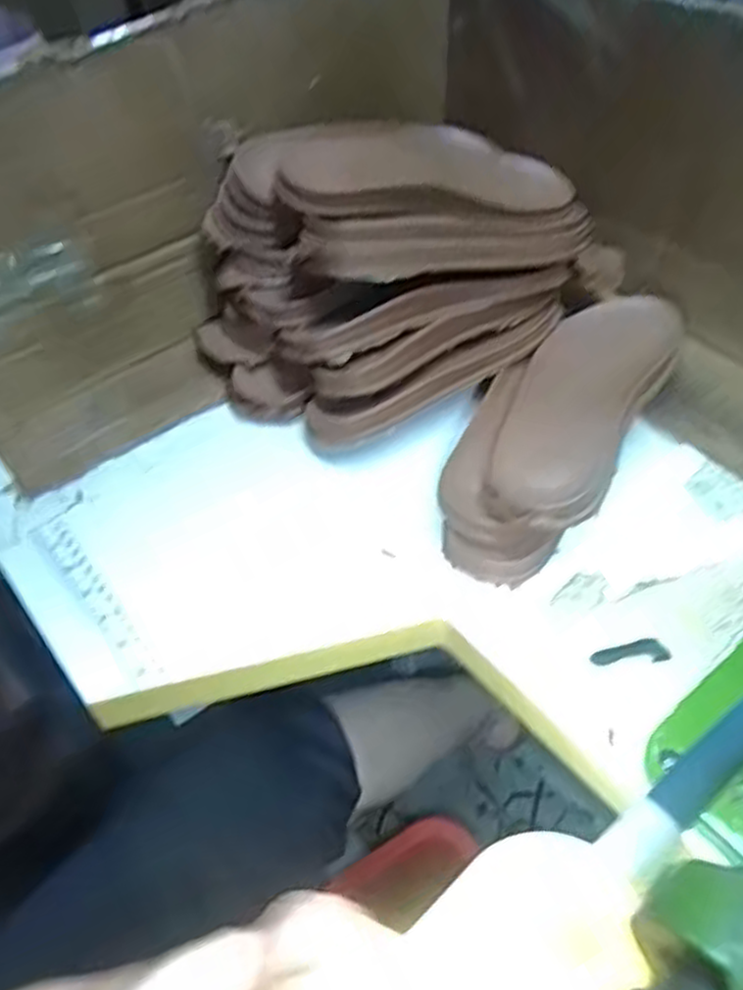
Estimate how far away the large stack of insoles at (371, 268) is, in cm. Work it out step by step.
Edge pixels: (202, 225), (592, 225)
Physical size ≈ 32.0 cm
Apparent size = 592 - 202 = 390 px
Focal length ≈ 750 px
Depth = focal length · physical size / apparent size = 750 · 32.0 / 390 = 61.5 cm
